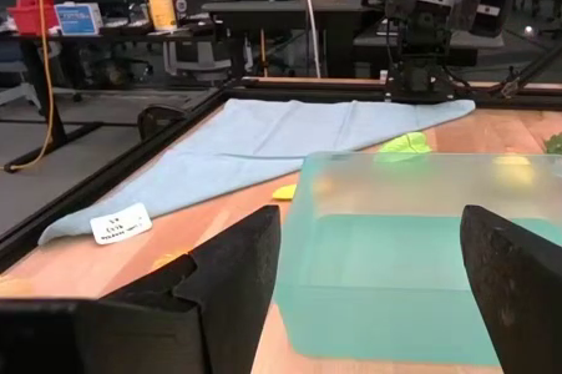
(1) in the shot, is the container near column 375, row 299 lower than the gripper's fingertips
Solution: Yes
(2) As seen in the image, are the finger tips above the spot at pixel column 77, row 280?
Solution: Yes
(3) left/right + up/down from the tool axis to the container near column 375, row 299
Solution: Right by 0.5 inches; down by 3.9 inches
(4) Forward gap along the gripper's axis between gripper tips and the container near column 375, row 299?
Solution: 3.5 inches
